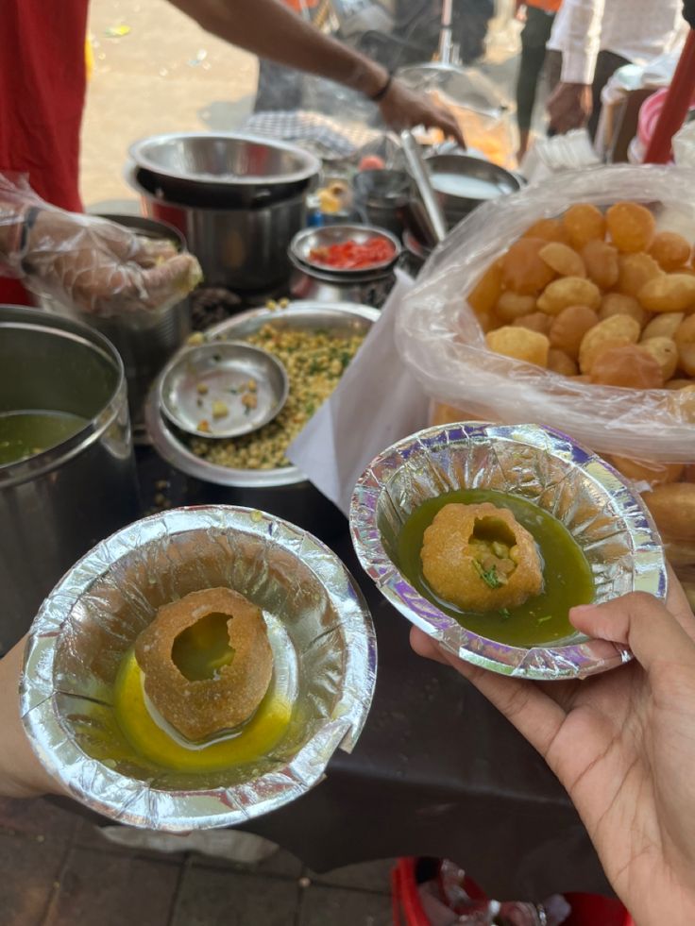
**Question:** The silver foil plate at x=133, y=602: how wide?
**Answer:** 12.8 cm or so.

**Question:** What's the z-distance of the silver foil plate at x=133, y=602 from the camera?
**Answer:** 31.0 cm, roughly.

